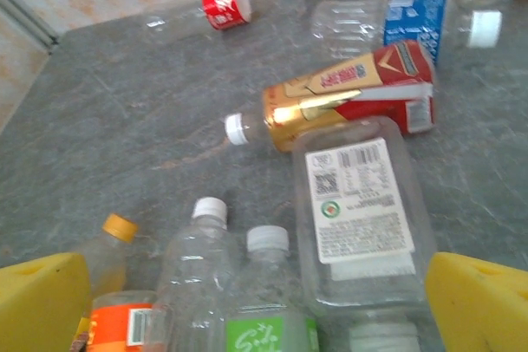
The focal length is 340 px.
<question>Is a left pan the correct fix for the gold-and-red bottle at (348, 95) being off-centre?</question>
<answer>no</answer>
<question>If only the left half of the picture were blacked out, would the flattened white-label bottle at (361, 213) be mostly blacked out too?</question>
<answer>no</answer>
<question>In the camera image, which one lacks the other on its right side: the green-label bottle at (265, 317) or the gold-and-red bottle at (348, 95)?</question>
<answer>the gold-and-red bottle</answer>
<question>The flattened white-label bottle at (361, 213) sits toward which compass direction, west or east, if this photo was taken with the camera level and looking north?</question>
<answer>east</answer>
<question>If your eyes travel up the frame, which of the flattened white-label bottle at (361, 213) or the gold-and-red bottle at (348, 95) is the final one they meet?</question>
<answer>the gold-and-red bottle</answer>
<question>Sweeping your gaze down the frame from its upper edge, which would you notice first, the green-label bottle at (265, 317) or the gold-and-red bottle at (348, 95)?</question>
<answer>the gold-and-red bottle</answer>
